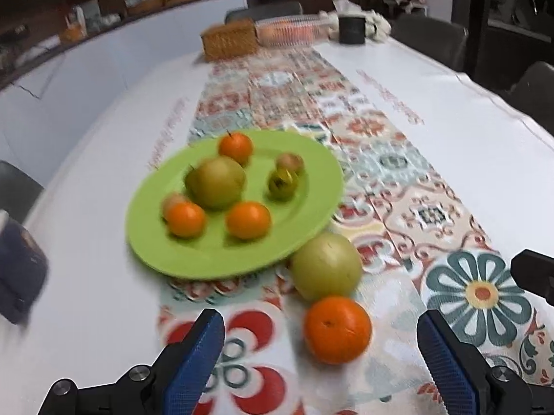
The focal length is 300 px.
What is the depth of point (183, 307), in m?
0.212
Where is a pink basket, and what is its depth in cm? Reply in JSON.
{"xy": [303, 29], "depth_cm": 77.0}
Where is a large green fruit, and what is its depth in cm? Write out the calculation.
Pixel: (328, 267)
Opposite edges: (290, 270), (361, 260)
Size in pixels = √((361 − 290)² + (270 − 260)²) = 72 px
True size ≈ 4.7 cm
Depth = focal length × true size ÷ size in pixels = 300 × 4.7 ÷ 72 = 19.6 cm
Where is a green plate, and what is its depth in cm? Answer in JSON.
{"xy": [214, 256], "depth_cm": 22.8}
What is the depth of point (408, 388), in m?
0.166
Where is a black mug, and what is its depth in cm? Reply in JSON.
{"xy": [352, 27], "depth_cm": 74.1}
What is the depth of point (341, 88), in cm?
50.2
